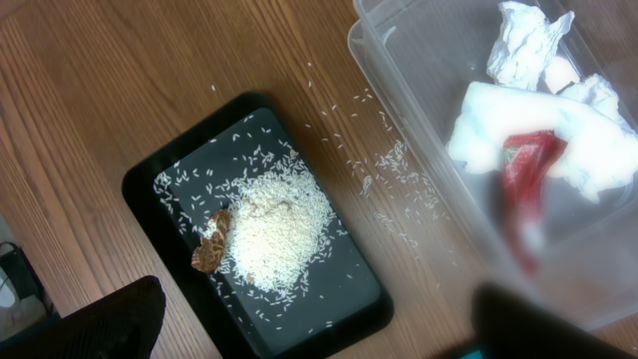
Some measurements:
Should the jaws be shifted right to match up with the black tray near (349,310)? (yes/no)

Yes

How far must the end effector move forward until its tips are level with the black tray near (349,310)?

That'd be 19.0 cm.

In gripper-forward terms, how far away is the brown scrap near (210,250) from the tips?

It's 20.8 cm.

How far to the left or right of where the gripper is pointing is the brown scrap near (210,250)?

11.8 cm to the left to line up with the brown scrap near (210,250).

